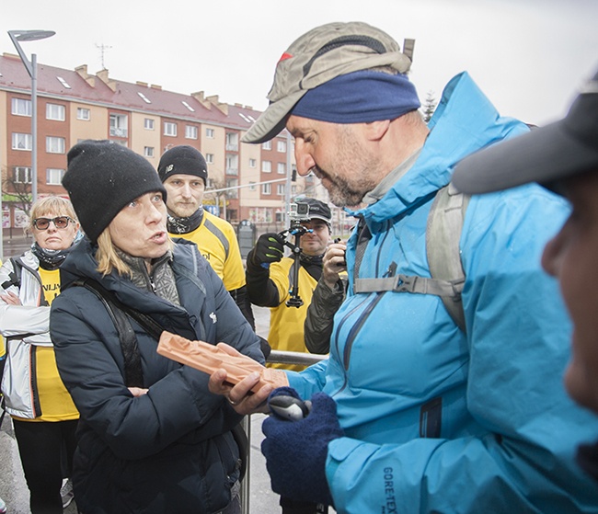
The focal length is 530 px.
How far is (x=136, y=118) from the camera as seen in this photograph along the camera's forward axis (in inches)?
2057

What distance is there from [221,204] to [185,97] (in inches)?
547

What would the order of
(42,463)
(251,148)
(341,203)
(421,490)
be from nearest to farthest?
(421,490)
(341,203)
(42,463)
(251,148)

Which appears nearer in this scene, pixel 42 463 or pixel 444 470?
pixel 444 470

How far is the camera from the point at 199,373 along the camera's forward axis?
2.26 m

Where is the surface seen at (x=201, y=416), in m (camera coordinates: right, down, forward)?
(-0.41, 0.67, 2.23)

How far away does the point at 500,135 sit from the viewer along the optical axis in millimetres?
1499

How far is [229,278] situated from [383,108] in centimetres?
309

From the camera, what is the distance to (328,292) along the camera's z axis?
11.1ft

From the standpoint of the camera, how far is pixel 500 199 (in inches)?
49.8

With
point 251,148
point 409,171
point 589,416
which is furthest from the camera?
point 251,148

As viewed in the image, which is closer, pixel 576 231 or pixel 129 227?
pixel 576 231

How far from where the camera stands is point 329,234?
453cm

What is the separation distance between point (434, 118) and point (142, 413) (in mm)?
1558

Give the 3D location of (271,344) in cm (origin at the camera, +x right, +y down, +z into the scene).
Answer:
(-22, 70, 427)

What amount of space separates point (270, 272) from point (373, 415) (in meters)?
2.94

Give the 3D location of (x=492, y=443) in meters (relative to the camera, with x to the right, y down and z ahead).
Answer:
(0.44, 0.42, 1.21)

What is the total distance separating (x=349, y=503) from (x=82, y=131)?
175 feet

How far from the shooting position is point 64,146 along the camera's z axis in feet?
160

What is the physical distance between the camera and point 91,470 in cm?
227

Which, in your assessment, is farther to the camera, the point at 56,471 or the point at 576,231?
the point at 56,471

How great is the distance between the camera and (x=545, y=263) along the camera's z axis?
0.73m

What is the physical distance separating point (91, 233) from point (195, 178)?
2220mm
